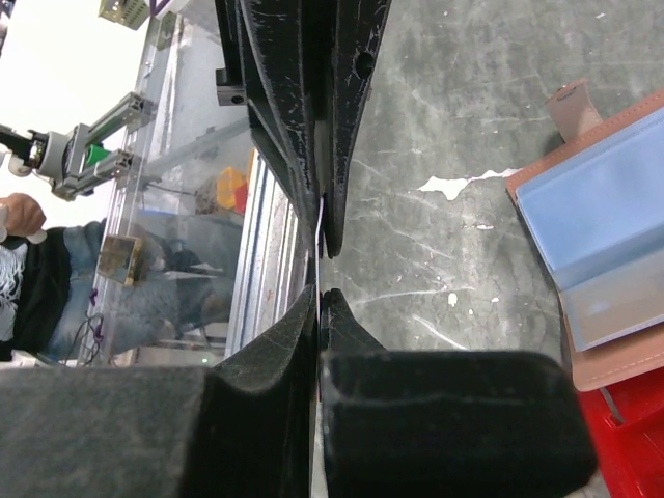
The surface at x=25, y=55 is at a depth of two hundred nine centimetres.
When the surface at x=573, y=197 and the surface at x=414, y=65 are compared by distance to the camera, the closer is the surface at x=573, y=197.
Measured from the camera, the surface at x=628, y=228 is twenty centimetres away.
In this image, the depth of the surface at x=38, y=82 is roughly two hundred seven centimetres.
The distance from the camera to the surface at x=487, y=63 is thirty centimetres.
